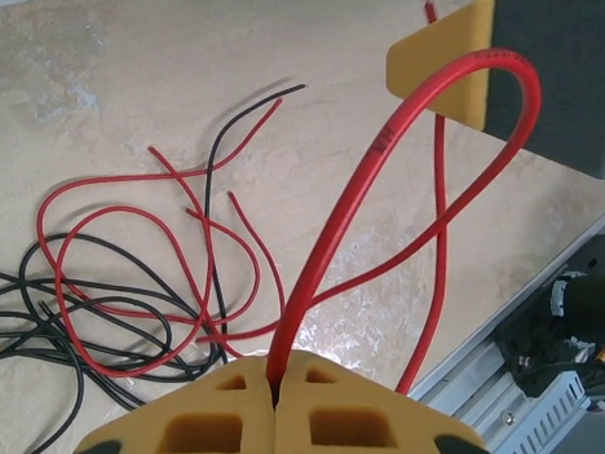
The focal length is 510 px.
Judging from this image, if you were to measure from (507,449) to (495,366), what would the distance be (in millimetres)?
68

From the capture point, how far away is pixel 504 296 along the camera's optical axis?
0.482 m

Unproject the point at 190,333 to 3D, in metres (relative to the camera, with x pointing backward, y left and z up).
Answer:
(-0.314, 0.070, -0.066)

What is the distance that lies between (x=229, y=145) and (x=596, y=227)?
16.76 inches

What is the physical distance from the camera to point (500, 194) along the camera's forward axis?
1.639ft

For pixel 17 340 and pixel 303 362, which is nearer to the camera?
pixel 303 362

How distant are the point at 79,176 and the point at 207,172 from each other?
0.084 meters

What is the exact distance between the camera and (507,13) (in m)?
0.133

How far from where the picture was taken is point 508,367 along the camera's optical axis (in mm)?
470

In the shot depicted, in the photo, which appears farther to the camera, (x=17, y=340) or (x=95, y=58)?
(x=95, y=58)

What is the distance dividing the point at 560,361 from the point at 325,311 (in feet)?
0.811

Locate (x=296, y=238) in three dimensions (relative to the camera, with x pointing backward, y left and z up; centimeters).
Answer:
(-38.4, 0.5, -0.8)

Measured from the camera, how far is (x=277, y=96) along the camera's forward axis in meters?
0.391

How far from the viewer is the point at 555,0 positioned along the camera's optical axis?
128 mm

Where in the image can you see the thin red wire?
(379, 145)

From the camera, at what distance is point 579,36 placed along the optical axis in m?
0.128

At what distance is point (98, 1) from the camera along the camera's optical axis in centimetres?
33.2
